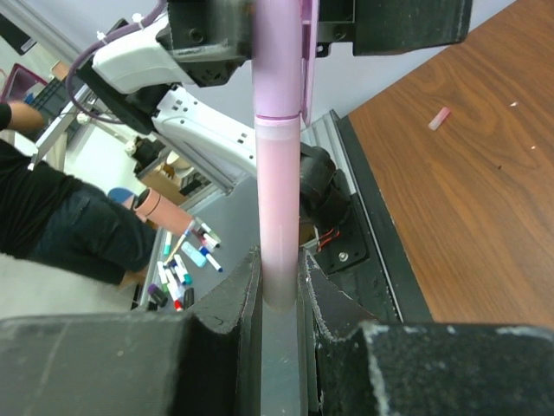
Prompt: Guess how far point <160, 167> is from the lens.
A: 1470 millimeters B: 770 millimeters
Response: A

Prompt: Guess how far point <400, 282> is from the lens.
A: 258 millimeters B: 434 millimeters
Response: B

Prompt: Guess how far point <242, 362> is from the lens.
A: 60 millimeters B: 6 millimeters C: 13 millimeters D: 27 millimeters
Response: A

